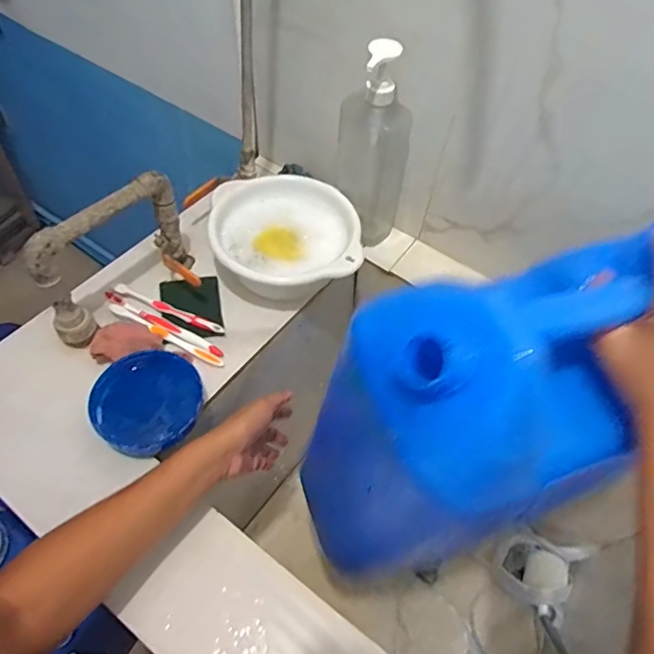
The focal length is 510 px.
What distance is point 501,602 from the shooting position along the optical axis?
2.839ft

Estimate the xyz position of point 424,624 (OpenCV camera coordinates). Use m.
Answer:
(0.170, 0.516, 0.875)

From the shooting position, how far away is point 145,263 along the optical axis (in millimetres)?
741

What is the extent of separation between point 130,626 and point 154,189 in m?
0.469

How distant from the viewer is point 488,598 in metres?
0.875

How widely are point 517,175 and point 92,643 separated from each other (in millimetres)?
676

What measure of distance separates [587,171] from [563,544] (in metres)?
0.695

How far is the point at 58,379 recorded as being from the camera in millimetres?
658

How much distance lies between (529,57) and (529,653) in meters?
0.871

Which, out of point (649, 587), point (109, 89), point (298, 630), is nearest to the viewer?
point (649, 587)

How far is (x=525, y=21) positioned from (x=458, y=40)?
0.074 meters

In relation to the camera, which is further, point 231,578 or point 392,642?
point 392,642

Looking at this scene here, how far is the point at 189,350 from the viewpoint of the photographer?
659 mm

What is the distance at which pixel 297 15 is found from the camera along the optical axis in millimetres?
674

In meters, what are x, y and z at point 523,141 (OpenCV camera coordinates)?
(0.230, -0.217, 0.591)

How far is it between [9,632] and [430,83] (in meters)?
0.668

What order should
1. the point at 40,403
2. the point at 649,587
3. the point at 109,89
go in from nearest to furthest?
the point at 649,587 → the point at 40,403 → the point at 109,89

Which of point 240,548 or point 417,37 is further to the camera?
point 417,37

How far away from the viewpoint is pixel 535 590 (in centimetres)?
86.2

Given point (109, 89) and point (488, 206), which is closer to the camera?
point (488, 206)

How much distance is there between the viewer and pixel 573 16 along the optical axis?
0.496 metres

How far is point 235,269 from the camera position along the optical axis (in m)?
0.647

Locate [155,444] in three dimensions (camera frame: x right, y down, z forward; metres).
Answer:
(-0.193, 0.133, 0.571)
